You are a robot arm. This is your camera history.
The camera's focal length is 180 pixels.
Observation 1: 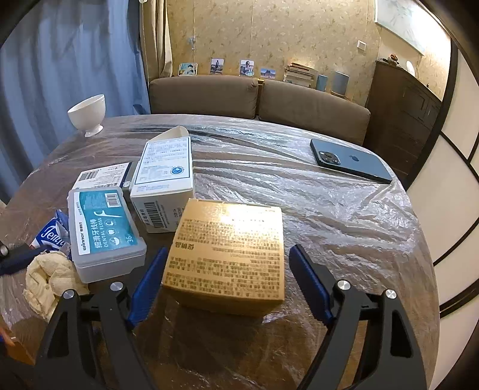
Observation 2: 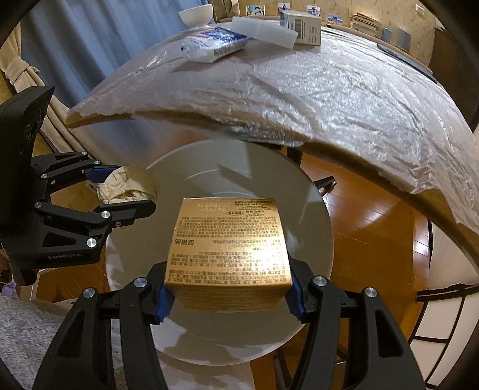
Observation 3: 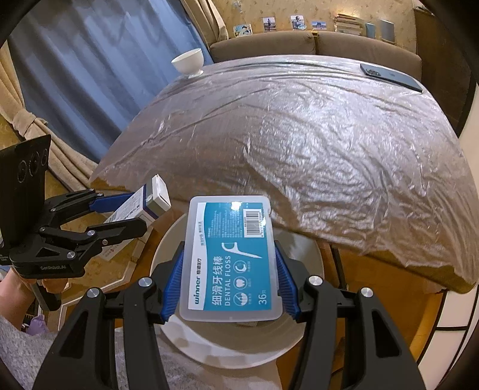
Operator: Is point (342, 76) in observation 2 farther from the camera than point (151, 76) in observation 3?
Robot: No
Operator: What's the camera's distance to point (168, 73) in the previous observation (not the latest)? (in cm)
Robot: ~16.4 centimeters
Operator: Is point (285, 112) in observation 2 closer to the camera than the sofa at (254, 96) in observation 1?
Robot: Yes
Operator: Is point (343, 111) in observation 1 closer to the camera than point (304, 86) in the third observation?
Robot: No
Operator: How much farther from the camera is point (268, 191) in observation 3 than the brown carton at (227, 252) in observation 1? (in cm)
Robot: 8.2 centimeters
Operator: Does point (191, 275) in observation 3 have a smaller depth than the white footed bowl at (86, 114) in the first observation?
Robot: Yes
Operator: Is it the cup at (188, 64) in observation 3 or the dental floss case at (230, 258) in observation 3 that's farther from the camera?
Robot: The cup
